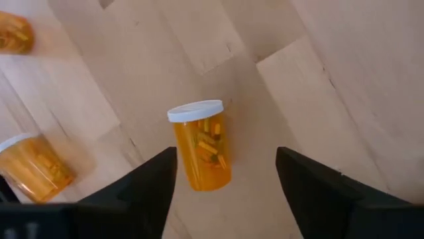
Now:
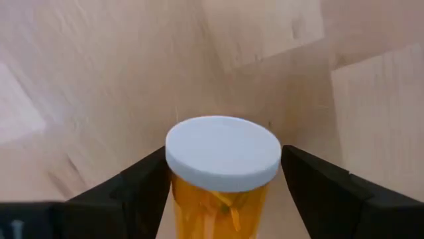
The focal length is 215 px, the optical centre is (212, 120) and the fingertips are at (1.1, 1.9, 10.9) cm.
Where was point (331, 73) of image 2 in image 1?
[256, 65]
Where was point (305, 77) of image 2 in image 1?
[242, 70]
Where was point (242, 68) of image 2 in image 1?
[208, 73]
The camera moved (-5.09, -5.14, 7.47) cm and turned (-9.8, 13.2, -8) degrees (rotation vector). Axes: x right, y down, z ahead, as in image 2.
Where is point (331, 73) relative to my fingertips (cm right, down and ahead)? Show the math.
Match in image 1: (256, 65)
Lens distortion: small
With the camera's turn undone = (256, 65) rotated by (9.8, -13.2, 8) degrees = (217, 29)
Shift in x = 217 − 331 = -114 px
Pixels from centre = 217 − 212 = 5 px
Depth = (focal length × move right − pixels from centre × move ahead) ÷ shift = (215 × (-5.09) − 5 × 7.47) ÷ (-114) = (-1094.35 − 37.35) ÷ (-114) = -1131.7 ÷ (-114) = 9.9 cm
Right of the camera = (x − centre x) × depth ÷ focal length = (331 − 212) × 9.9 ÷ 215 = 5.5 cm
Down from the camera = (y − centre y) × depth ÷ focal length = (73 − 120) × 9.9 ÷ 215 = -2.2 cm
Offset = (right, down, depth) − fingertips = (5.5, -2.2, 9.9) − (1.1, 1.9, 10.9) = (4.4, -4.1, -1.0) cm
Between the fingers? no
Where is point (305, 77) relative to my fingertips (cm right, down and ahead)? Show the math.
Match in image 1: (242, 70)
Lens distortion: small
With the camera's turn undone = (242, 70) rotated by (9.8, -13.2, 8) degrees = (202, 31)
Shift in x = 202 − 305 = -103 px
Pixels from centre = 202 − 212 = -10 px
Depth = (focal length × move right − pixels from centre × move ahead) ÷ shift = (215 × (-5.09) − (-10) × 7.47) ÷ (-103) = (-1094.35 − (-74.7)) ÷ (-103) = -1019.65 ÷ (-103) = 9.9 cm
Right of the camera = (x − centre x) × depth ÷ focal length = (305 − 212) × 9.9 ÷ 215 = 4.3 cm
Down from the camera = (y − centre y) × depth ÷ focal length = (77 − 120) × 9.9 ÷ 215 = -2.0 cm
Offset = (right, down, depth) − fingertips = (4.3, -2.0, 9.9) − (1.1, 1.9, 10.9) = (3.2, -3.9, -1.0) cm
Between the fingers? no
